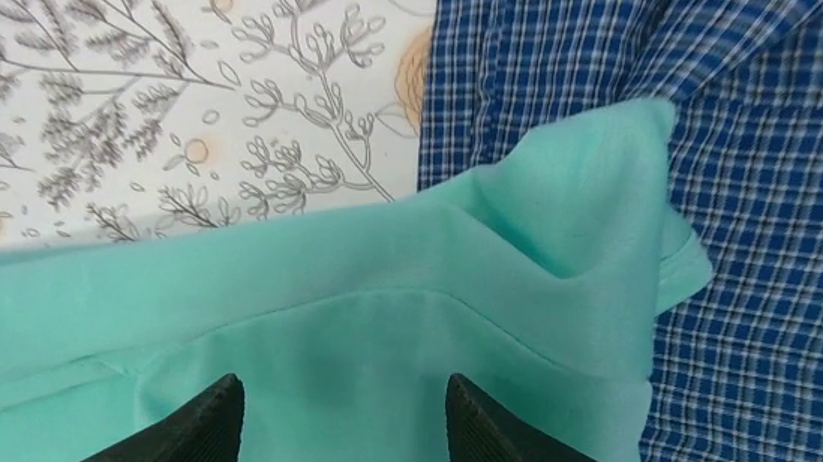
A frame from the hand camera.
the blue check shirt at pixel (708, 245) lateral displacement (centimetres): right 10.9
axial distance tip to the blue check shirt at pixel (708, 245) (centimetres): 4.6
